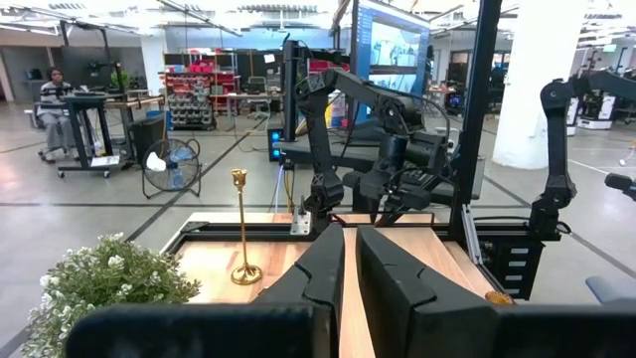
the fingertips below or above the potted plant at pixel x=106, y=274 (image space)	above
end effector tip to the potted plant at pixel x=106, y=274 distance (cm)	35
